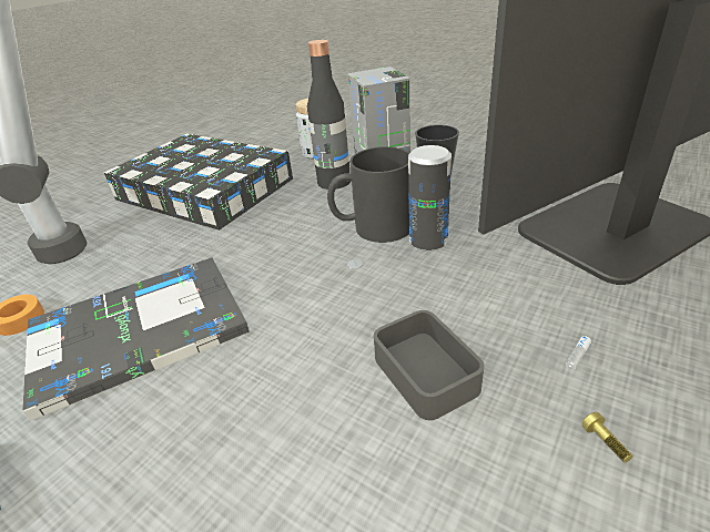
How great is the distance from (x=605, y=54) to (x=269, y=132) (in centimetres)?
76.4

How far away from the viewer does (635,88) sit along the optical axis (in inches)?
20.03

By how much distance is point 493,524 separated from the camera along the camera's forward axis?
0.350 m

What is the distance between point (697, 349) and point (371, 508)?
36.0cm

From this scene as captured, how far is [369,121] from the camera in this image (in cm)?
65.5

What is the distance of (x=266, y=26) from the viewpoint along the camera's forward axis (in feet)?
7.516

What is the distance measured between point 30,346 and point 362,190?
0.434 metres

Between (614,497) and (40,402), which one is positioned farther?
(40,402)

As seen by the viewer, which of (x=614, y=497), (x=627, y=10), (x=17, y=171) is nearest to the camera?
(x=614, y=497)

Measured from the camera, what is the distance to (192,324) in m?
0.536

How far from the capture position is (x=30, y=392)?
471 millimetres

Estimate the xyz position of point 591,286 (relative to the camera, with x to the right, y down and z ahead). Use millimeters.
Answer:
(282, 24, 557)

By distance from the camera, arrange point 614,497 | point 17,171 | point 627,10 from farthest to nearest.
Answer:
point 17,171, point 627,10, point 614,497

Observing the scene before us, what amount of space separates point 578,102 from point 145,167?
68.3cm

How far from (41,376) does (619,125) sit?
2.239ft

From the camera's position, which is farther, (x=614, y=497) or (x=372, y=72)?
(x=372, y=72)

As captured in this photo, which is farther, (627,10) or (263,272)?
(263,272)

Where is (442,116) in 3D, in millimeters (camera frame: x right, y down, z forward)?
(198, -339, 1065)

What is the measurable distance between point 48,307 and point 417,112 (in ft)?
2.774

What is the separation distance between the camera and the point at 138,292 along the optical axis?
593 millimetres

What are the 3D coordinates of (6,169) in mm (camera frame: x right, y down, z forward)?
(-451, -125, 606)

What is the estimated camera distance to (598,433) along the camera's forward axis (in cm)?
39.1

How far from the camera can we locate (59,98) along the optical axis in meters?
1.476
